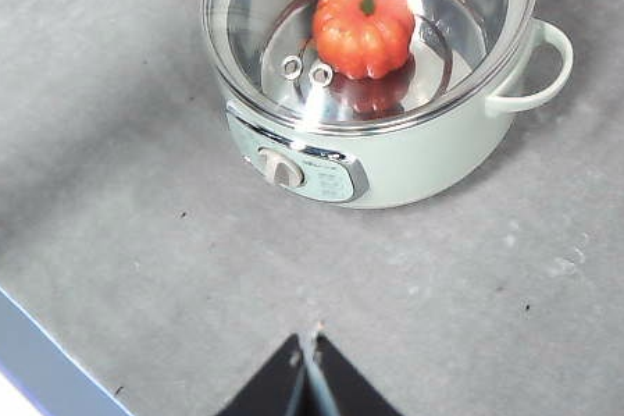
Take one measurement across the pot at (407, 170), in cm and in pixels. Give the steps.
Physical size: about 25.0 cm
Opposite edges: (209, 52), (573, 52)
Apparent size = 573 - 209 = 364 px
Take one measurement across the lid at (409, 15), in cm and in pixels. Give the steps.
Physical size: about 23.4 cm
Opposite edges: (203, 15), (530, 15)
Apparent size = 530 - 203 = 327 px
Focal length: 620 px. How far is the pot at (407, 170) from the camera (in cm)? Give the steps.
Depth = focal length * physical size / apparent size = 620 * 25.0 / 364 = 42.6 cm
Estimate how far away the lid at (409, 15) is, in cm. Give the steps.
Depth = focal length * physical size / apparent size = 620 * 23.4 / 327 = 44.4 cm
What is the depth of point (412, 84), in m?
0.533
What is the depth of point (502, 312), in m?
0.482
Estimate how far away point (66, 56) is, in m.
0.654
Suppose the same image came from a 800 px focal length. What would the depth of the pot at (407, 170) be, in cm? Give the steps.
Depth = focal length * physical size / apparent size = 800 * 25.0 / 364 = 54.9 cm
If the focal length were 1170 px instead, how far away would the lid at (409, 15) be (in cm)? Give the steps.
Depth = focal length * physical size / apparent size = 1170 * 23.4 / 327 = 83.7 cm
